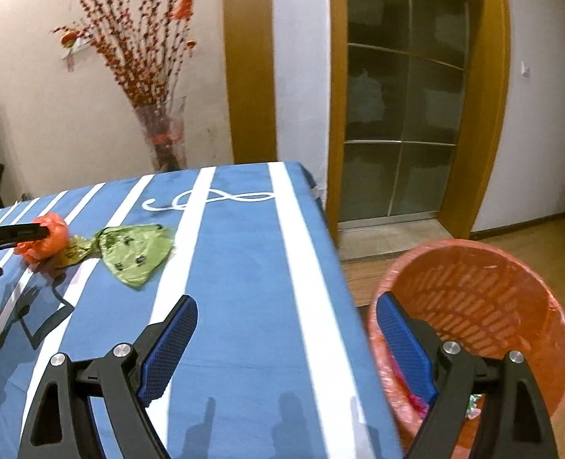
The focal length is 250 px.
Need to know the nearer one: pixel x=190, y=325 or pixel x=219, y=54.
A: pixel x=190, y=325 B: pixel x=219, y=54
A

Note to self: check how much farther pixel x=420, y=178 is from the camera than pixel x=425, y=59.
A: 25.9 centimetres B: 43.8 centimetres C: 125.3 centimetres D: 74.1 centimetres
B

Which is the more faraway one, pixel x=190, y=435 or pixel x=392, y=233?
A: pixel x=190, y=435 B: pixel x=392, y=233
B

Depth estimate for pixel x=339, y=189, please.
A: 220.8 centimetres B: 105.3 centimetres
B

